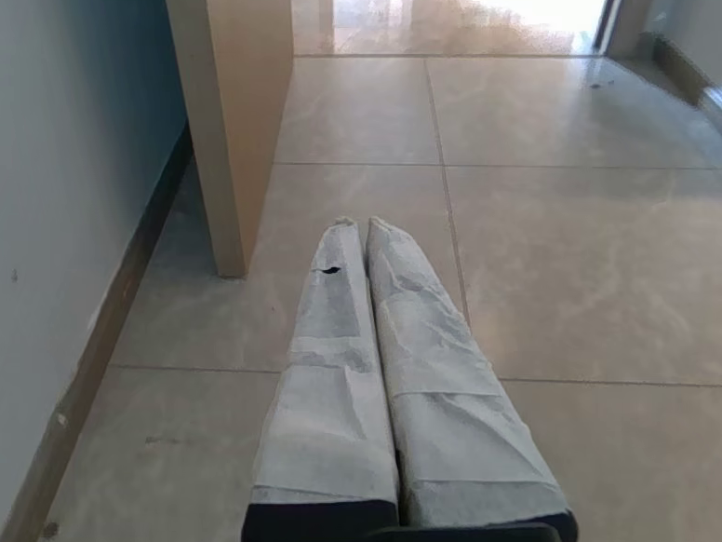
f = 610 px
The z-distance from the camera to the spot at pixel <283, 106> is 5 feet.
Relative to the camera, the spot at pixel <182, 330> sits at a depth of 3 feet.
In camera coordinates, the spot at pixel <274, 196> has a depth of 4 feet.
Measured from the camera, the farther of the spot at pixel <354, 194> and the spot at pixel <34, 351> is the spot at pixel <354, 194>.
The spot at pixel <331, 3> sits 7 feet from the camera.
